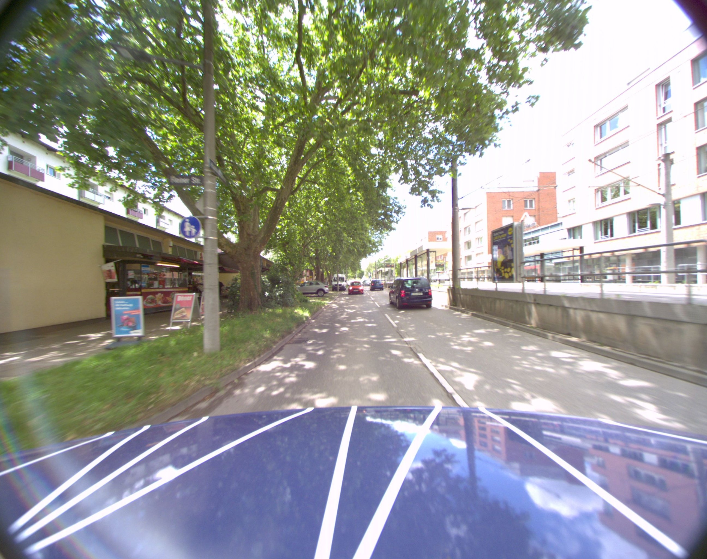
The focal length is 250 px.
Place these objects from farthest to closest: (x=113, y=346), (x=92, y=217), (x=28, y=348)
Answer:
(x=92, y=217) → (x=28, y=348) → (x=113, y=346)

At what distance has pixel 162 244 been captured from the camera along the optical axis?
13.5 m

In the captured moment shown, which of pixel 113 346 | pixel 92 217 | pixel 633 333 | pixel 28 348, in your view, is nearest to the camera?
pixel 633 333

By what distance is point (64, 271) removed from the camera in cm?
794

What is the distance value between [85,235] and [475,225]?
47.5m

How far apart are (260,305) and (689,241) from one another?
2581 cm

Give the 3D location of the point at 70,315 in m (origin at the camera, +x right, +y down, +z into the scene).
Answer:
(-9.28, 1.06, 8.10)

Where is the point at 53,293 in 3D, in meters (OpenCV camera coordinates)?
(-9.22, 0.34, 7.59)

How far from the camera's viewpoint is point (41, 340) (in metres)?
7.20

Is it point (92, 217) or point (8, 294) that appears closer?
point (8, 294)

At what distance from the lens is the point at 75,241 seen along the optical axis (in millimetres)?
8306

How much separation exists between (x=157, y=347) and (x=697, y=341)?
9.47 meters

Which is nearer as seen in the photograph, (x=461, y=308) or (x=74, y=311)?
(x=74, y=311)

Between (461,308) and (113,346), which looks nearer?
(113,346)

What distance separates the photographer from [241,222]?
8.81 metres

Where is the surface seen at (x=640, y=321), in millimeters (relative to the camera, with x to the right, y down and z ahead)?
(4752, 650, 4126)

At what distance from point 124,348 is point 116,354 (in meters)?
0.63

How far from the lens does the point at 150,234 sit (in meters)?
12.1

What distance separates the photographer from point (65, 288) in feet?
26.0

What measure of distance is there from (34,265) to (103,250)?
2259mm

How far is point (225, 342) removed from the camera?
572cm

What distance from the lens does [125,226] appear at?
1049 cm

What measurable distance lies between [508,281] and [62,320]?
1418cm
